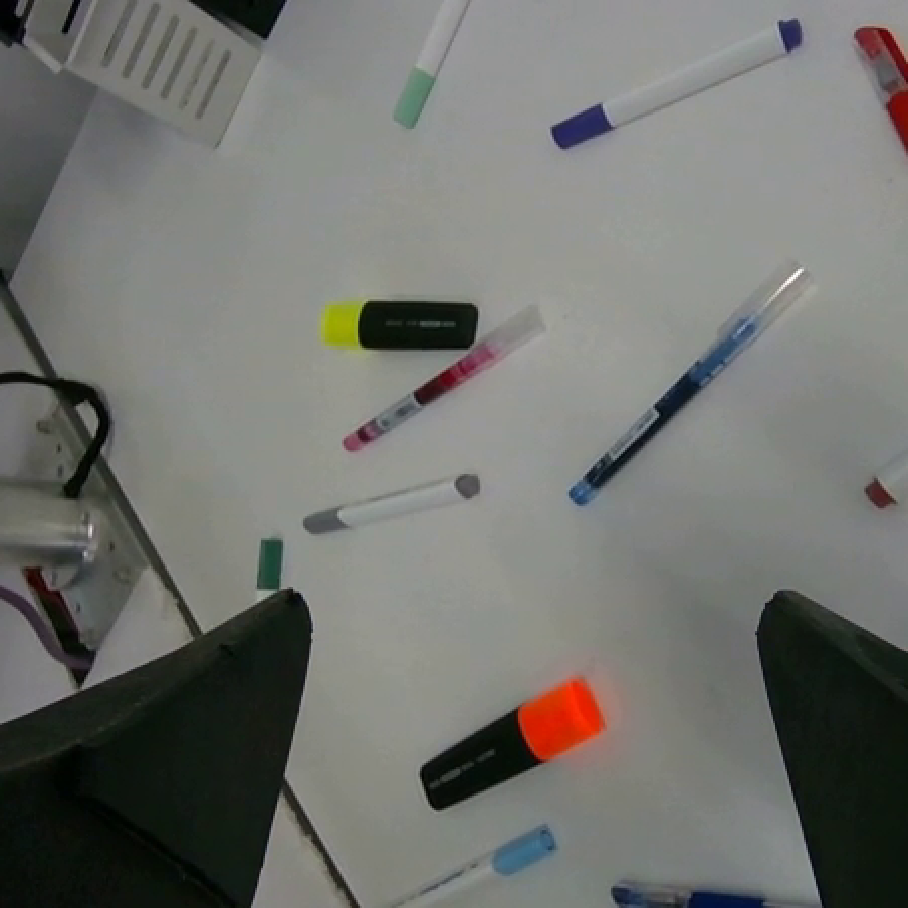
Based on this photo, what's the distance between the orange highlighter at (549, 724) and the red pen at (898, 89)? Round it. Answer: Roughly 12in in a straight line.
